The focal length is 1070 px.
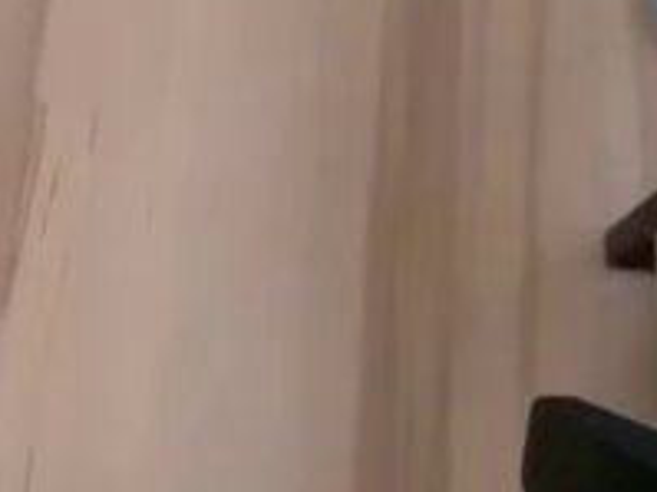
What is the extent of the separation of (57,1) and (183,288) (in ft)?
0.37

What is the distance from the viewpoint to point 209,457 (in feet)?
1.05

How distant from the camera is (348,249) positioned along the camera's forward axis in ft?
1.13

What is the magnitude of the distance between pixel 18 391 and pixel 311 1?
0.16 m

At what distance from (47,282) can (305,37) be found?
12.0cm

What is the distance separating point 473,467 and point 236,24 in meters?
0.16

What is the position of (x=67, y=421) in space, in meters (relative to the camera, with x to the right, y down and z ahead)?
(-0.080, 0.054, 0.316)

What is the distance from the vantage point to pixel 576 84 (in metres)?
0.37

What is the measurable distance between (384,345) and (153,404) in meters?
0.07

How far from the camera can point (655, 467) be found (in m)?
0.09

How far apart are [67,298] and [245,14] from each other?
0.12 meters

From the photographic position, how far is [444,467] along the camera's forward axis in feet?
1.08

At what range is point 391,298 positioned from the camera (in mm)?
342

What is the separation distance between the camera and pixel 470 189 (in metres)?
0.36

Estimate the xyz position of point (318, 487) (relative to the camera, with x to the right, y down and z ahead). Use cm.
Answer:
(-0.5, 7.1, 32.2)

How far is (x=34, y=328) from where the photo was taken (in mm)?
323

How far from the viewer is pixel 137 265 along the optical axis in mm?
334

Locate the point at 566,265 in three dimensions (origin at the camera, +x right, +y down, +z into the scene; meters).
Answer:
(0.070, 0.006, 0.353)
